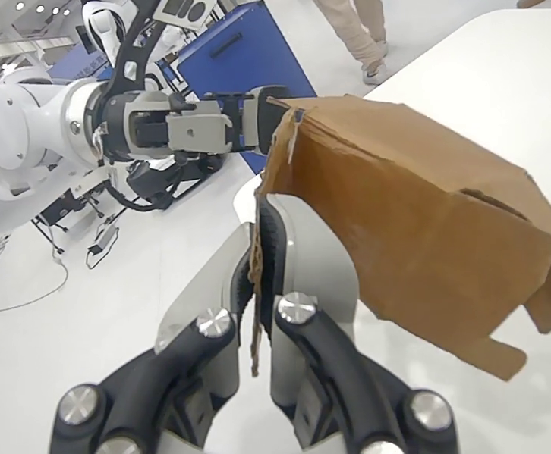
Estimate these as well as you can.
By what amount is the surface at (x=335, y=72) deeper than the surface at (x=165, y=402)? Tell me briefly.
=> It's 2.72 m deeper.
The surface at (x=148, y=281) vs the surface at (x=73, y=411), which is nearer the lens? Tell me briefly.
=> I'd say the surface at (x=73, y=411).
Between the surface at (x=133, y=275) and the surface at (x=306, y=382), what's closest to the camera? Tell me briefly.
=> Closer: the surface at (x=306, y=382)
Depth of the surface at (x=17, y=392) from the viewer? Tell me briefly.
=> The surface at (x=17, y=392) sits about 1.74 m away.
